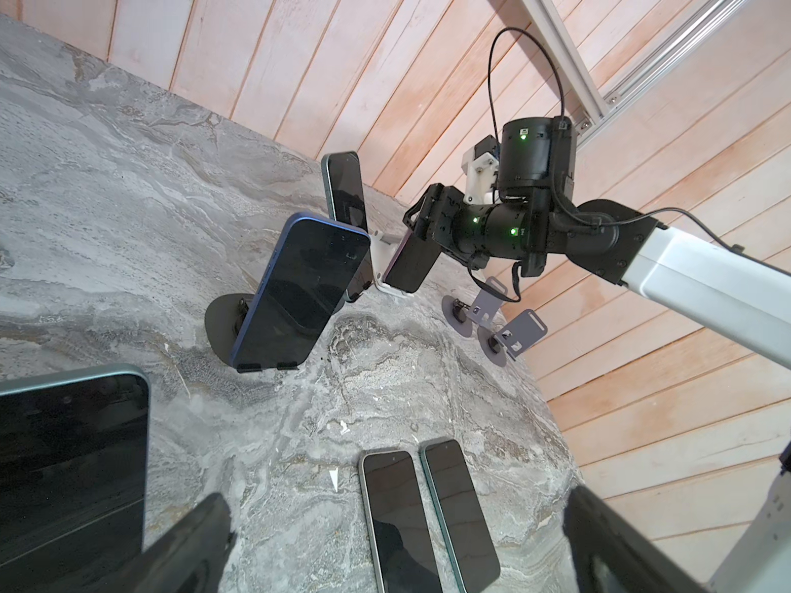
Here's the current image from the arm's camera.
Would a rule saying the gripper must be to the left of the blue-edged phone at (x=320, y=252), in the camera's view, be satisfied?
no
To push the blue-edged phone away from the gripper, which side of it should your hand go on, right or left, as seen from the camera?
right
